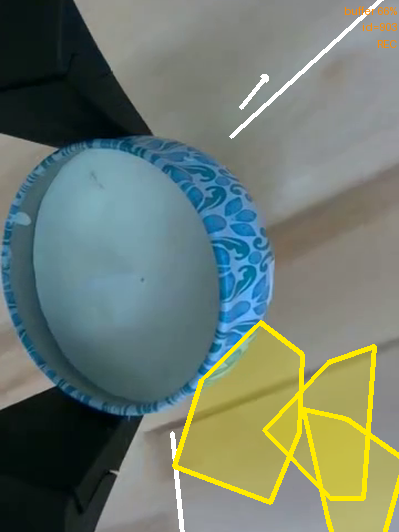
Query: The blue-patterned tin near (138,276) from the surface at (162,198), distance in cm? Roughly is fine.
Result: 2 centimetres.
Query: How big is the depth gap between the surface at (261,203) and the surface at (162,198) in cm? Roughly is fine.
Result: 4 centimetres.
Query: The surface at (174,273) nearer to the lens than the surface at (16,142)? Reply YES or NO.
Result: YES.
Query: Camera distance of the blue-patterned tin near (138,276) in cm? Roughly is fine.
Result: 9 centimetres.
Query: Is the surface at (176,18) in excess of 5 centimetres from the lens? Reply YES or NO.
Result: YES.
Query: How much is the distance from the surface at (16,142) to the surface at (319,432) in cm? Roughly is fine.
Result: 15 centimetres.
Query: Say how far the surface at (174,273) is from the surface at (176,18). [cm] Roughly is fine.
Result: 10 centimetres.
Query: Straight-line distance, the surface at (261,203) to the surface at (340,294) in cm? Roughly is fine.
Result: 4 centimetres.
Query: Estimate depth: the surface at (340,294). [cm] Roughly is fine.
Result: 11 centimetres.
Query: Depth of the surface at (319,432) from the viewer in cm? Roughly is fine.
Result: 11 centimetres.
